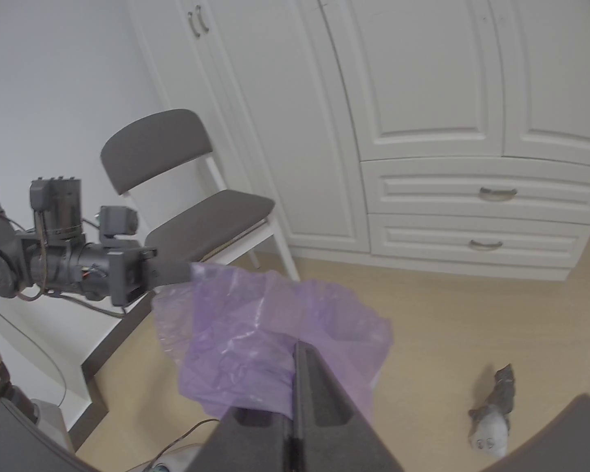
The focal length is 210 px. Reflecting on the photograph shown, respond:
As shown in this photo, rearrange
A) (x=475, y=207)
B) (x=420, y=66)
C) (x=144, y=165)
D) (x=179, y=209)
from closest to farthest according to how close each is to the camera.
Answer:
1. (x=420, y=66)
2. (x=475, y=207)
3. (x=144, y=165)
4. (x=179, y=209)

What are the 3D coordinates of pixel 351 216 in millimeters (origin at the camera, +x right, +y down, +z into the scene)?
(198, -69, 731)

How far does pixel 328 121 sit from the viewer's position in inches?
22.04

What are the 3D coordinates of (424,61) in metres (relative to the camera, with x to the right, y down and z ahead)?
(0.304, -0.403, 0.357)

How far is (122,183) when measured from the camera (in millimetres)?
571

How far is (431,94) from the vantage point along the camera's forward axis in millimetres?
397

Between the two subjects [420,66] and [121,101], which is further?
[121,101]

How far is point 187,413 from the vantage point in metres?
0.508

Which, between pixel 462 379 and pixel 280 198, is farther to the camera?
pixel 280 198

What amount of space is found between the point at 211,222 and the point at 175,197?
75.5 centimetres

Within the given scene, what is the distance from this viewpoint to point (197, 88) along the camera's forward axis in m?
0.653

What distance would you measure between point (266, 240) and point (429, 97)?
87.8cm

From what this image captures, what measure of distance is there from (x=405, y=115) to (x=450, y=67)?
16.3cm

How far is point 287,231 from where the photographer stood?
0.931m

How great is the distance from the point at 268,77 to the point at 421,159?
498 mm

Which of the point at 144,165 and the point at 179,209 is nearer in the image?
the point at 144,165

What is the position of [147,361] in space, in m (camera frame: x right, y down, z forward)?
(-0.636, 0.546, 0.709)

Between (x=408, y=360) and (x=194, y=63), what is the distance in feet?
3.930

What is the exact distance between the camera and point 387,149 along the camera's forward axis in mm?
535

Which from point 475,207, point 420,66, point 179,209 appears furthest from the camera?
point 179,209

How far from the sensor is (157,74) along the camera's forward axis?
67.4cm

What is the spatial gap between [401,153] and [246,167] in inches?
22.19

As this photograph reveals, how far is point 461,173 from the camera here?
0.471 m
